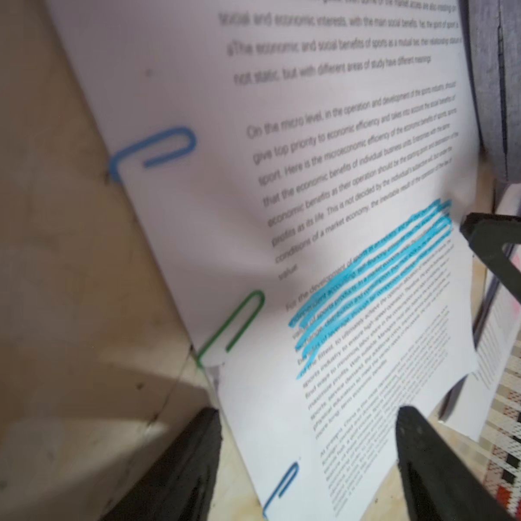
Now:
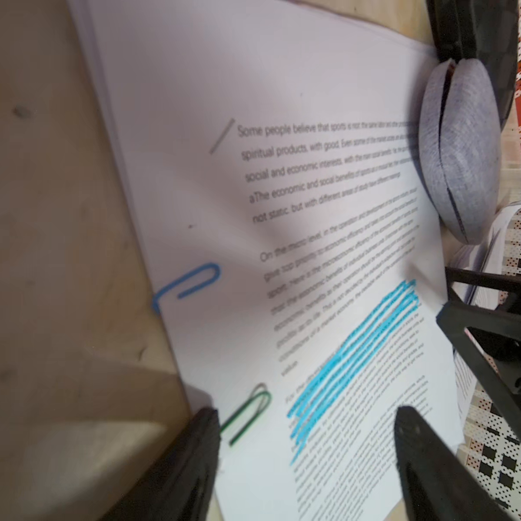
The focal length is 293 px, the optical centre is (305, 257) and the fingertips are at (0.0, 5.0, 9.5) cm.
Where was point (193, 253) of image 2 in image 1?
[157, 109]
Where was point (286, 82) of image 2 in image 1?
out of view
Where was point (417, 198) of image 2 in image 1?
[456, 96]
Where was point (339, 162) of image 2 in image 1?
[343, 22]
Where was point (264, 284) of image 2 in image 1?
[253, 167]
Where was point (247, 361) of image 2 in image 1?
[237, 256]
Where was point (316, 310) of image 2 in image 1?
[318, 210]
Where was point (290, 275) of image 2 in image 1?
[284, 161]
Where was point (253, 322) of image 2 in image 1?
[241, 212]
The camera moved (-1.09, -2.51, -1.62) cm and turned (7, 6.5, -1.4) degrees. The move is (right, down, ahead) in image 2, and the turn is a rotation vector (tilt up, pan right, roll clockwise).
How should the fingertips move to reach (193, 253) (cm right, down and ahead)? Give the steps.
In image 1: (157, 109)
Lens distortion: small
Without the rotation = (157, 109) rotated by (-7, -6.5, 1.4) degrees = (126, 140)
Parallax in y = 140 - 253 = -113 px
Pixels from centre = 140 - 257 = -117 px
Depth = (focal length * move down - pixels from centre * move ahead) / parallax = (293 * (-2.51) - (-117) * (-1.62)) / (-113) = (-735.43 - 189.54) / (-113) = -924.97 / (-113) = 8.2 cm
Right of the camera = (x - centre x) * depth / focal length = (193 - 305) * 8.2 / 293 = -3.1 cm
Down from the camera = (y - centre y) * depth / focal length = (253 - 257) * 8.2 / 293 = -0.1 cm
Offset = (right, down, depth) - fingertips = (-3.1, -0.1, 8.2) - (0.0, 5.0, 9.5) = (-3.1, -5.1, -1.3) cm
Would closing now pinch that exact spot? no
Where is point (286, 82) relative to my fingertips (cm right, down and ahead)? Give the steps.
In image 1: out of view, so can't triangulate
Depth by eye: about 10.3 cm
Right of the camera: about -0.7 cm
Down from the camera: about -5.8 cm
Offset = (right, down, depth) - fingertips = (-0.7, -5.8, 10.3) - (0.0, 5.0, 9.5) = (-0.7, -10.8, 0.8) cm
Would closing now pinch that exact spot? no
